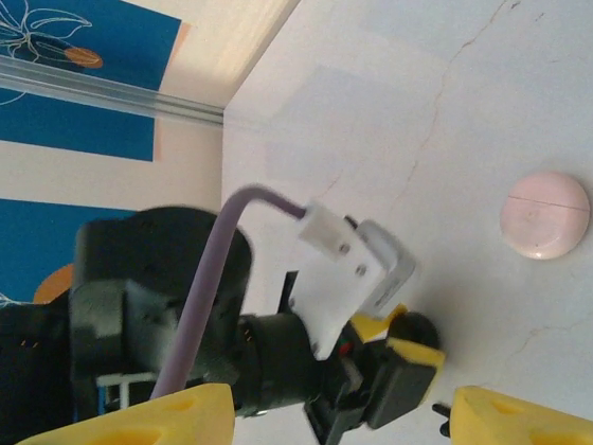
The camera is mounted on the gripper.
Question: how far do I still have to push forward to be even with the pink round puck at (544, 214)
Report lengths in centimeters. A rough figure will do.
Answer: approximately 14 cm

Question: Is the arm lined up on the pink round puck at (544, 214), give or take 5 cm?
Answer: no

